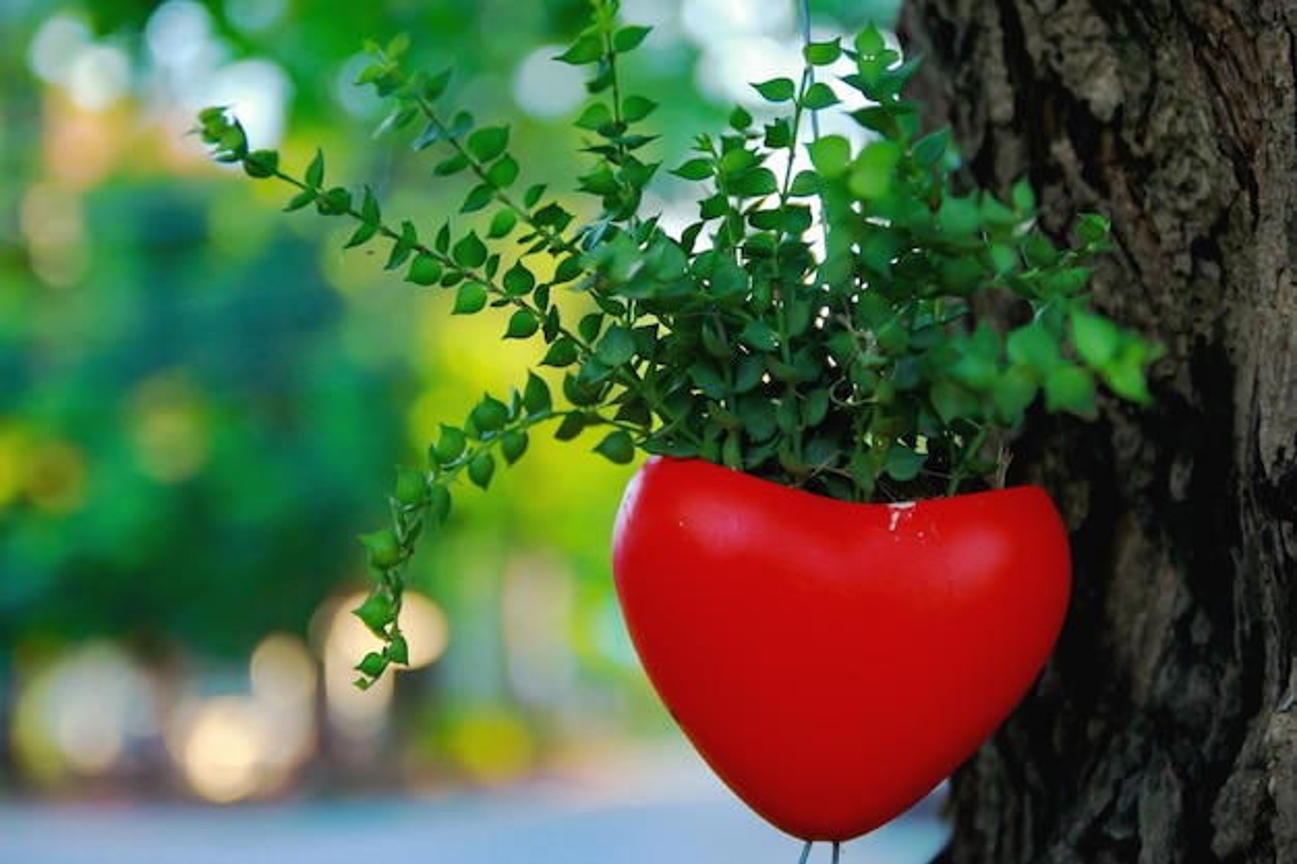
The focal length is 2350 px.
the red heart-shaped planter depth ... 79.3 cm
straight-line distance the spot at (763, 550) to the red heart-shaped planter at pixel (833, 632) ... 3.7 cm
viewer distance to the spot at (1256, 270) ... 87.2 cm
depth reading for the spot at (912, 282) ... 79.6 cm
